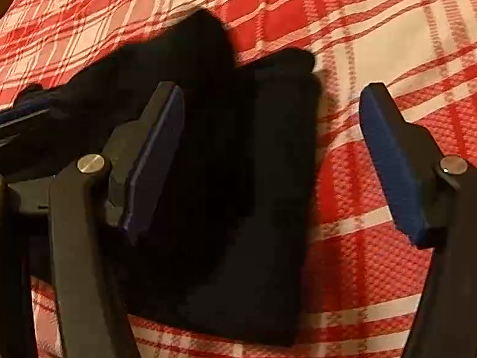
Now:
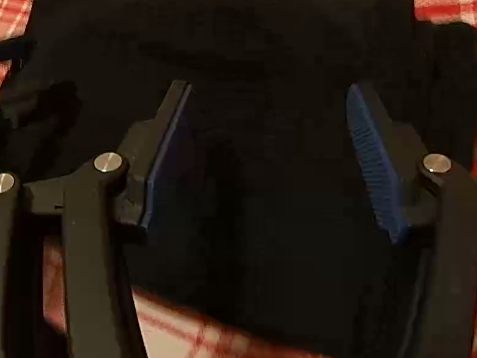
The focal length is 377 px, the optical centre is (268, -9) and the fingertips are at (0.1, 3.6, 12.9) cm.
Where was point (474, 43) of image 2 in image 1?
[309, 68]
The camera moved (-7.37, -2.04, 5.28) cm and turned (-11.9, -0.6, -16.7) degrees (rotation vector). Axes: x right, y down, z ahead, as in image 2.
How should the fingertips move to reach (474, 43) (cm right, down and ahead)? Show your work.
Match in image 1: (309, 68)
Lens distortion: too large to triangulate
Depth by eye ≈ 14.6 cm
Right of the camera ≈ 9.0 cm
Down from the camera ≈ 2.3 cm
From the fingertips = (right, down, depth) - fingertips = (9.0, 2.3, 14.6) - (0.1, 3.6, 12.9) = (8.9, -1.3, 1.7) cm
Between the fingers? no
